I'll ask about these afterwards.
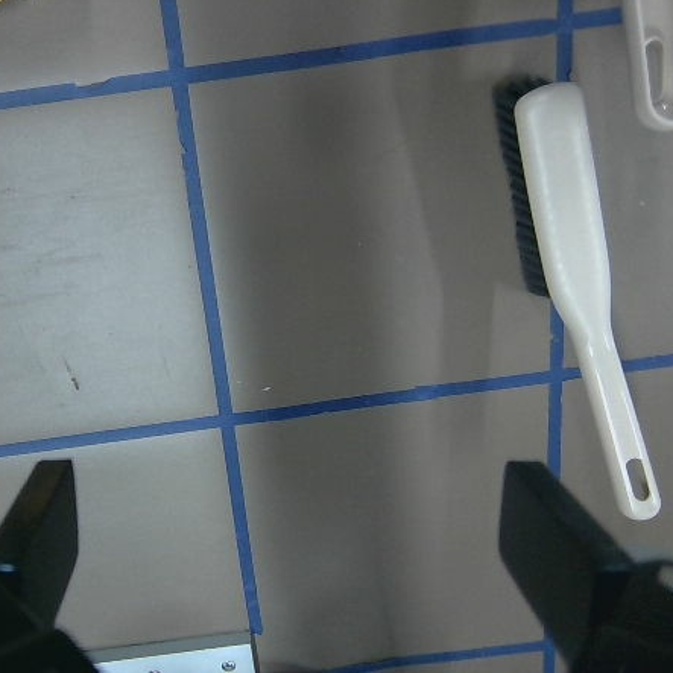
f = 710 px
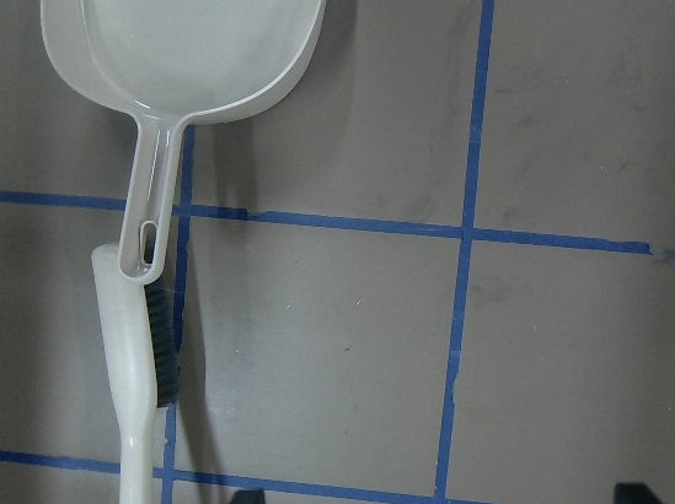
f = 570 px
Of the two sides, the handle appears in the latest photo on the left.
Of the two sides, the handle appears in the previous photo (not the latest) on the right.
